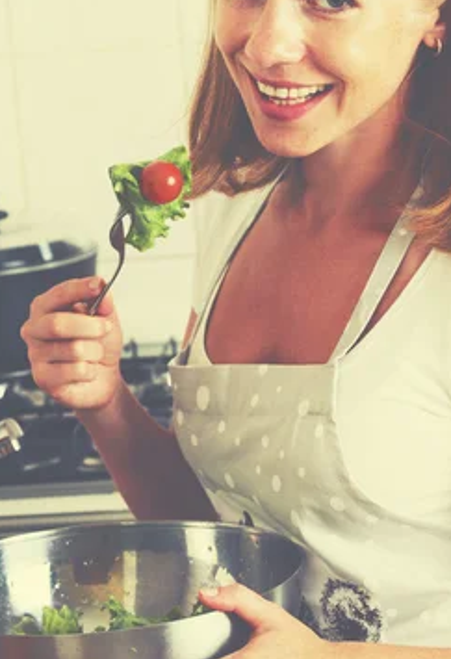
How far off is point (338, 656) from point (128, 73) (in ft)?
4.45

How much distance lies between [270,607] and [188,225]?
4.26 feet

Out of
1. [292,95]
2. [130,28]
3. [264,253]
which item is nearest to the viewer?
[292,95]

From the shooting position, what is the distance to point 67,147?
2.38 metres

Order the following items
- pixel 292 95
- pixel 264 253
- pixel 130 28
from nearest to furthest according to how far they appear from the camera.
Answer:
pixel 292 95
pixel 264 253
pixel 130 28

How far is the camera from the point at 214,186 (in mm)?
1594

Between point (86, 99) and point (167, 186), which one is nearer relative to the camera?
point (167, 186)

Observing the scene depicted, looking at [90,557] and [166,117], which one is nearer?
[90,557]

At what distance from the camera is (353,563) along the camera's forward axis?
131cm

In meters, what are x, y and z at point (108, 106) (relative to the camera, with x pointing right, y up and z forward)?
(-0.17, 0.33, 2.36)

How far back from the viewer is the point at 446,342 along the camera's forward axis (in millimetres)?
1246

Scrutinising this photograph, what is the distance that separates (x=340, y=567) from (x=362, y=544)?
0.03 meters

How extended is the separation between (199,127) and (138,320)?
0.87m

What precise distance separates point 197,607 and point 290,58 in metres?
0.42

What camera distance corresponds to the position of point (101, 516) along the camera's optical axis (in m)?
1.83

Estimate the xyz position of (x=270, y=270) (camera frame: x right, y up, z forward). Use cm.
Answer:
(4, 5, 148)

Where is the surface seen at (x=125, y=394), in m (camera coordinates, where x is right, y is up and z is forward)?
(-0.10, -0.06, 1.54)

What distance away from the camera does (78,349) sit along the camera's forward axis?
1377mm

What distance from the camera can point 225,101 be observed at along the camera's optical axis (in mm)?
1542

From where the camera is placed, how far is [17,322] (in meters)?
2.06

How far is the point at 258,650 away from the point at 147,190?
0.39 metres

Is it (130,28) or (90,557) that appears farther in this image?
(130,28)

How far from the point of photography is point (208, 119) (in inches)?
61.6
